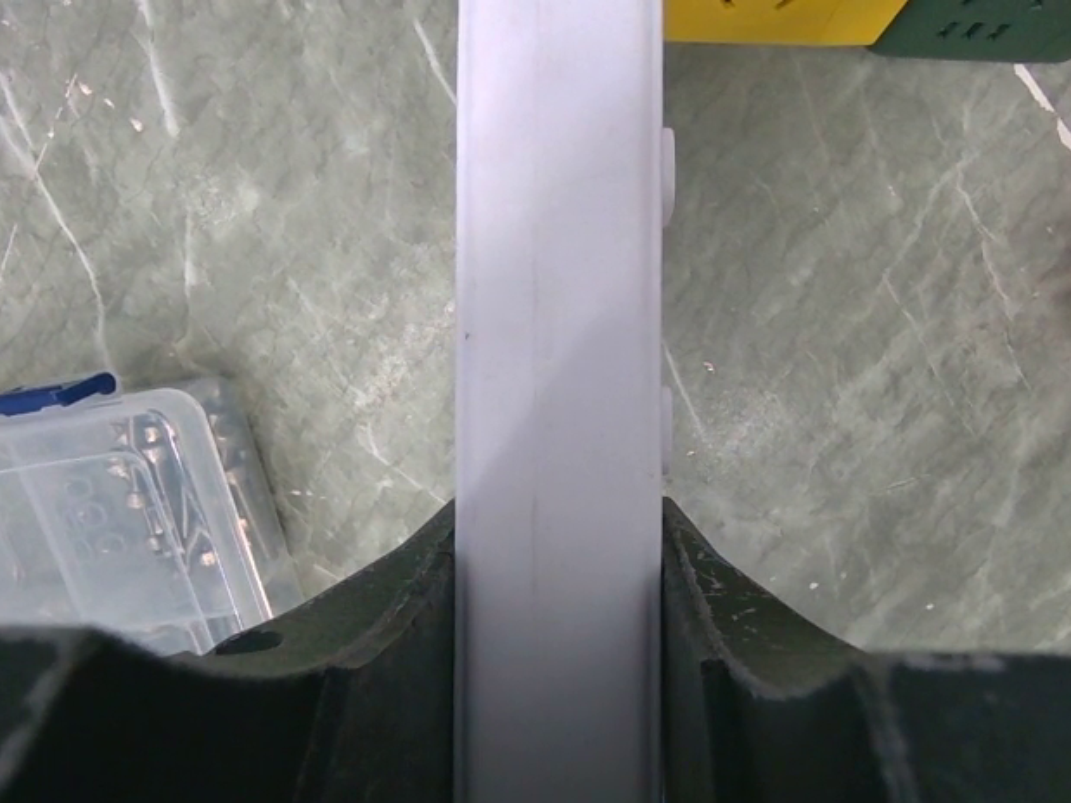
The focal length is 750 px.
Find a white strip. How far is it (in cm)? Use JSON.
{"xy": [561, 56], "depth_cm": 10.6}
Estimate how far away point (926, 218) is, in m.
0.228
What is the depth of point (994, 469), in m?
0.254
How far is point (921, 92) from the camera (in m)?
0.217
